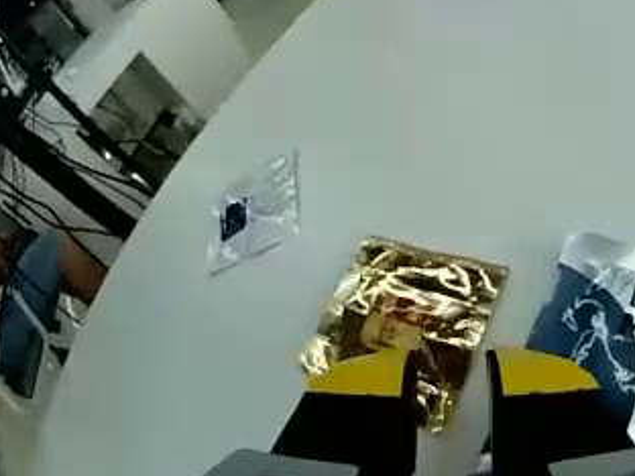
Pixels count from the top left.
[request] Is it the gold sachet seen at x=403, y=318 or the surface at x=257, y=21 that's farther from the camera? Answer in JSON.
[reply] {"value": "surface at x=257, y=21"}
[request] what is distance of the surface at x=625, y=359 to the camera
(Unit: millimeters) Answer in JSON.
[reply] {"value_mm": 98}
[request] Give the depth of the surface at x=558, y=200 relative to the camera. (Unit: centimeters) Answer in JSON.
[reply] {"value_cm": 13.8}
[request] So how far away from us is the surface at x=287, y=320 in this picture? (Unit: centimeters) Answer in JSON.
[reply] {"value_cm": 19.0}
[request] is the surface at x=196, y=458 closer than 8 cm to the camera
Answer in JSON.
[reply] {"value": false}
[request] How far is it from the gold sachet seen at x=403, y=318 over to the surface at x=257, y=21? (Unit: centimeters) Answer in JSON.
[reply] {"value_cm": 311.2}
